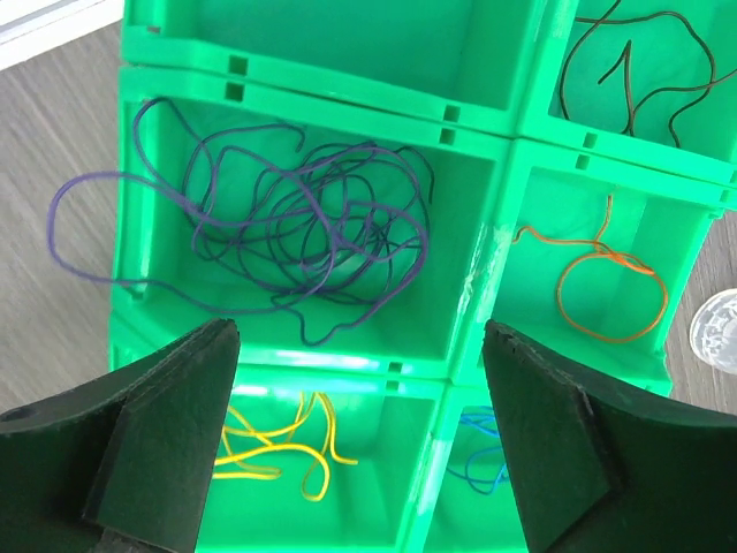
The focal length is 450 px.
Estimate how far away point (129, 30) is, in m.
0.195
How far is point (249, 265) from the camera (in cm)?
27.0
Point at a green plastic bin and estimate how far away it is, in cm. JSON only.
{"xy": [416, 58], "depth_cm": 25.3}
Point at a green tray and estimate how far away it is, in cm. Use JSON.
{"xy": [410, 339], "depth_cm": 24.5}
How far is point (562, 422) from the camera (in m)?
0.091
